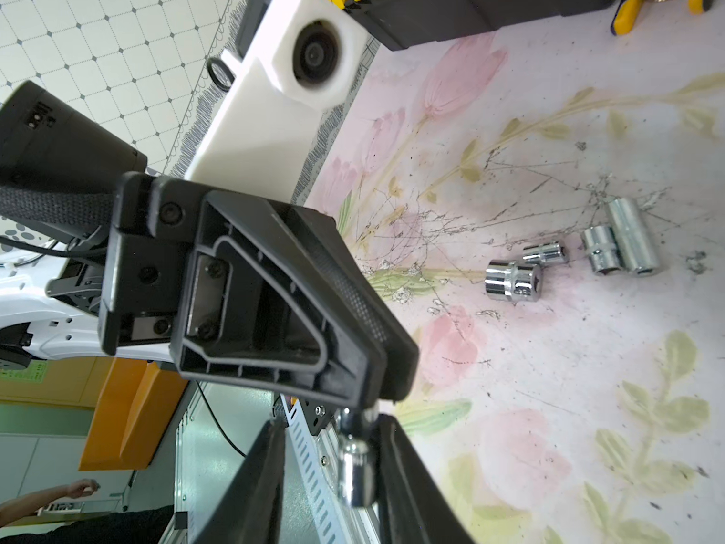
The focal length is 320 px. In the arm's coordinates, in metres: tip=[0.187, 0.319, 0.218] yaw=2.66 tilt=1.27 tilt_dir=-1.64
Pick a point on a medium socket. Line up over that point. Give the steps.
Medium socket: at (512, 280)
Going straight down, the gripper lands at: (592, 466)
Error right in the image ≈ 0.004 m
Error up in the image ≈ 0.111 m
Image right, in the arm's axes = (cos(yaw), sin(yaw)) = (cos(2.66), sin(2.66)) = (-0.886, 0.463)
Image up, in the arm's axes = (-sin(yaw), cos(yaw)) = (-0.463, -0.886)
Move = error right × image right + error up × image up = 0.004 × (-0.886, 0.463) + 0.111 × (-0.463, -0.886) = (-0.055, -0.096) m
New position = tip + move = (0.187, 0.319) + (-0.055, -0.096) = (0.132, 0.223) m
Distance to move = √((-0.055)² + (-0.096)²) = 0.111 m
Lined up before the move (within 0.02 m)? 0.111 ≥ 0.02, so no
